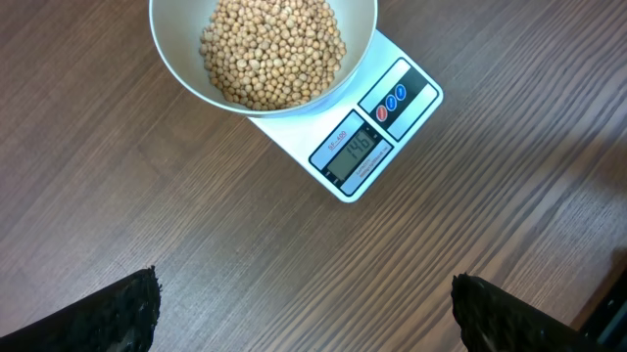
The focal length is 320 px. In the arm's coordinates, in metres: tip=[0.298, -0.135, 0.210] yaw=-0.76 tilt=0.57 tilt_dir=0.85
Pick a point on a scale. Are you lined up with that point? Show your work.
Scale: pixel (345, 138)
Spot straight below the gripper: (318, 236)
Error right in the picture ≈ 0.024 m
Error up in the picture ≈ 0.093 m
Picture right, in the arm's axes = (cos(yaw), sin(yaw)) = (cos(-0.76), sin(-0.76)) = (0.725, -0.689)
Picture up, in the arm's axes = (-sin(yaw), cos(yaw)) = (0.689, 0.725)
Move = error right × picture right + error up × picture up = 0.024 × (0.725, -0.689) + 0.093 × (0.689, 0.725) = (0.081, 0.051) m
Goal = tip + move = (0.298, -0.135) + (0.081, 0.051) = (0.379, -0.084) m
Distance to move = √(0.081² + 0.051²) = 0.096 m
Lined up (within 0.02 m)? 0.096 ≥ 0.02, so no
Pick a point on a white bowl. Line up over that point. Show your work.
White bowl: pixel (179, 16)
Spot straight below the gripper: (318, 236)
Error right in the picture ≈ -0.112 m
Error up in the picture ≈ 0.179 m
Picture right, in the arm's axes = (cos(yaw), sin(yaw)) = (cos(-0.76), sin(-0.76)) = (0.725, -0.689)
Picture up, in the arm's axes = (-sin(yaw), cos(yaw)) = (0.689, 0.725)
Move = error right × picture right + error up × picture up = -0.112 × (0.725, -0.689) + 0.179 × (0.689, 0.725) = (0.042, 0.207) m
Goal = tip + move = (0.298, -0.135) + (0.042, 0.207) = (0.340, 0.072) m
Distance to move = √(0.042² + 0.207²) = 0.211 m
Lined up before moving (within 0.02 m)? 0.211 ≥ 0.02, so no
